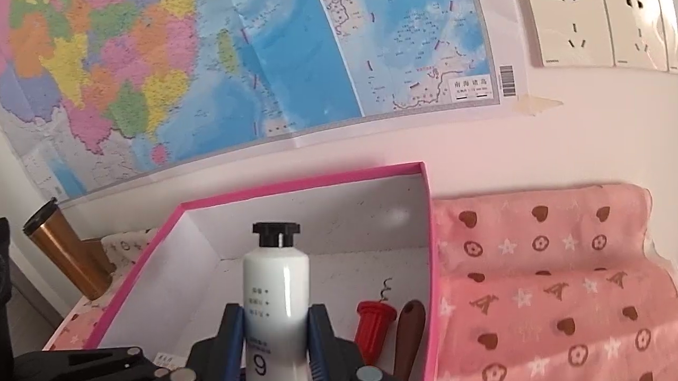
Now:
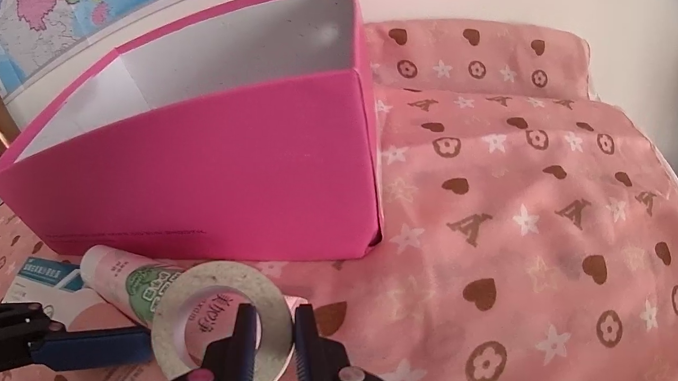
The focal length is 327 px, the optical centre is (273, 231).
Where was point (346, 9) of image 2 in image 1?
[419, 195]
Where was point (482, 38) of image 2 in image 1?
[550, 213]
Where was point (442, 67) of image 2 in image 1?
[507, 245]
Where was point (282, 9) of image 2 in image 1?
[353, 193]
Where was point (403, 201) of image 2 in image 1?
out of view
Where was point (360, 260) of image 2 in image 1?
out of view
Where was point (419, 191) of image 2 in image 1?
out of view
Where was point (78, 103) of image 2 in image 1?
[150, 274]
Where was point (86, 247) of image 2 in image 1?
out of view
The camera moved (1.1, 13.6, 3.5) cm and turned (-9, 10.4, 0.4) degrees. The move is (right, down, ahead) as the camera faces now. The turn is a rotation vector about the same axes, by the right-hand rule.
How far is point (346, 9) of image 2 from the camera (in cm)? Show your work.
Match in image 1: (419, 195)
Lens distortion: too large to triangulate
Depth by eye: about 25.6 cm
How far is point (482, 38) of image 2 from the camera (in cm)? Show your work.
Match in image 1: (550, 213)
Lens distortion: too large to triangulate
Depth by eye: about 23.5 cm
